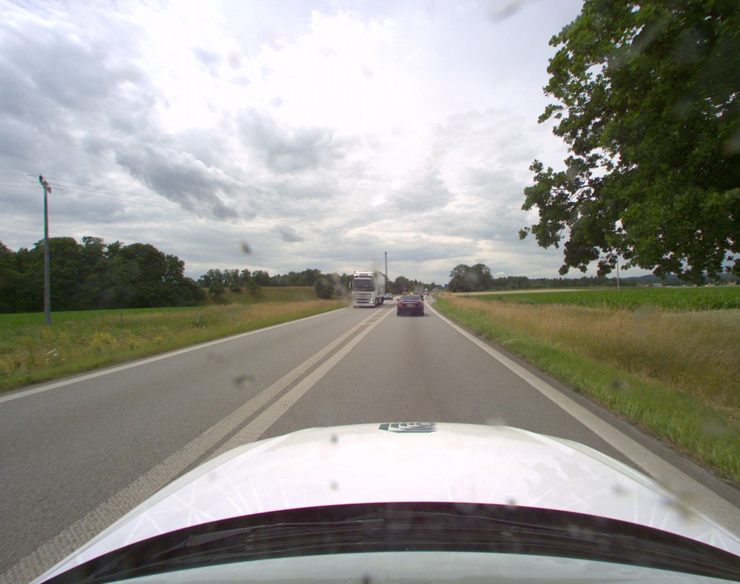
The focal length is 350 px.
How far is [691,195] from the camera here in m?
4.01

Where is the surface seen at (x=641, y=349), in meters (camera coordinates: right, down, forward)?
(6.83, 1.44, 8.16)

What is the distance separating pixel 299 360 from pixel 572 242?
7095 millimetres

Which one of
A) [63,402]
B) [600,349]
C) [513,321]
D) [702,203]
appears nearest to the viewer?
[702,203]

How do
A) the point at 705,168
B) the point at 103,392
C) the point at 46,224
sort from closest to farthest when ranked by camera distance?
the point at 705,168 < the point at 103,392 < the point at 46,224

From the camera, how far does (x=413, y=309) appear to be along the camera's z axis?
2191 cm

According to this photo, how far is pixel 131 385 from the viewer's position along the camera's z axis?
637cm

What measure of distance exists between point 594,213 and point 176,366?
965cm

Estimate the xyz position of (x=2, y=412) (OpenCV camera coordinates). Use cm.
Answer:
(-486, 159, 515)

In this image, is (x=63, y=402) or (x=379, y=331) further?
(x=379, y=331)

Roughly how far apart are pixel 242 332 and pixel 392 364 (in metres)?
9.12

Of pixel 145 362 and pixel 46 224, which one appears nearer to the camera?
pixel 145 362

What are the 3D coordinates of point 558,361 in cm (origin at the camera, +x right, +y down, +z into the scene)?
(356, 130, 626)

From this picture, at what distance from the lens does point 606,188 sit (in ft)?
23.4

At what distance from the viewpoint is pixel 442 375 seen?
617 cm

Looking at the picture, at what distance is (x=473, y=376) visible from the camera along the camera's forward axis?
19.9 ft

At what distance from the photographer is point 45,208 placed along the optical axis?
1204 inches

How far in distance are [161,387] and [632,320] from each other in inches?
632

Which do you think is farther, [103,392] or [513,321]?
[513,321]

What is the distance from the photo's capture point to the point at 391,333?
495 inches

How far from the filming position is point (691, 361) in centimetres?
587

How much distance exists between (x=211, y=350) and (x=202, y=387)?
14.1 ft

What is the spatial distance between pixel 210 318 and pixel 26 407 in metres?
21.4
